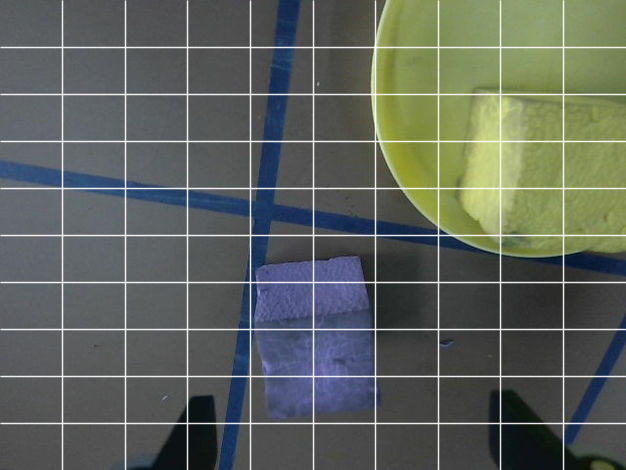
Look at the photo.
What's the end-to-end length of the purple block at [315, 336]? About 8 cm.
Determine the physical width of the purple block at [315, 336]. About 6 cm.
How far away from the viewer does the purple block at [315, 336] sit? About 22 cm.
